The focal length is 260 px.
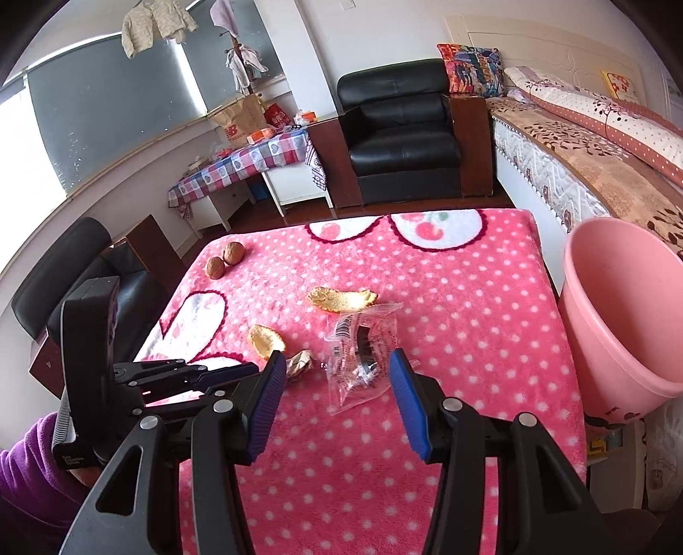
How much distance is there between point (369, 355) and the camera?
19.0cm

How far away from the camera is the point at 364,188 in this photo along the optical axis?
133.3cm

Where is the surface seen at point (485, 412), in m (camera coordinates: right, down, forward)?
(0.100, 0.084, 0.146)

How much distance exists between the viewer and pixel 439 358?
19.0cm

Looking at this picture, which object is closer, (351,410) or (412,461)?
(412,461)

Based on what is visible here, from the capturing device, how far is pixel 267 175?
1492 mm

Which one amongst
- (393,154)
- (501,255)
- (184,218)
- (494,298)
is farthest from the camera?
(184,218)

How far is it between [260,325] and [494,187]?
4.594ft

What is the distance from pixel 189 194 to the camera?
5.377 ft

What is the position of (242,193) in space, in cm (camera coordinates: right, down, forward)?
(-81.2, -80.5, 199.0)

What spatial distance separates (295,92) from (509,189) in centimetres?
158.3

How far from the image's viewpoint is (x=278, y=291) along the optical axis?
1.007ft

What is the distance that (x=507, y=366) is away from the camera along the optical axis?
16.1cm

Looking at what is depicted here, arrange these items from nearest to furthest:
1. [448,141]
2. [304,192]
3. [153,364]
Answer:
[153,364], [448,141], [304,192]

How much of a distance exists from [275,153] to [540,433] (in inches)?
62.05

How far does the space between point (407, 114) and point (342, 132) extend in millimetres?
512

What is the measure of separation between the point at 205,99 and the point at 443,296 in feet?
8.863

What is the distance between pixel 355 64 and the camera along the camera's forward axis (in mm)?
1339

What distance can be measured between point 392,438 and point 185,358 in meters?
0.253

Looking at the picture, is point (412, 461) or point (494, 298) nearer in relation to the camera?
point (412, 461)

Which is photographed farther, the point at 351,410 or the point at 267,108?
the point at 267,108

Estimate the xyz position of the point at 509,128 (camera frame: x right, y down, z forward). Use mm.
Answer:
(653, -620, 706)

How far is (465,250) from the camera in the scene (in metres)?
0.259
